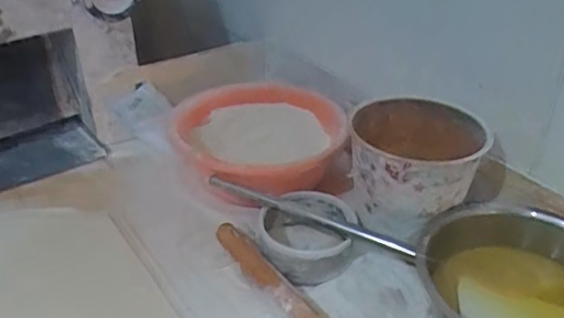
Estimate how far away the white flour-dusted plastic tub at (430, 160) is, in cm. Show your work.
Edge pixels: (351, 143), (494, 143)
Physical span ≈ 20.0 cm
Span in pixels = 494 − 351 = 143 px
Focal length ≈ 550 px
Distance = focal length × physical span / span in pixels = 550 × 20.0 / 143 = 76.9 cm
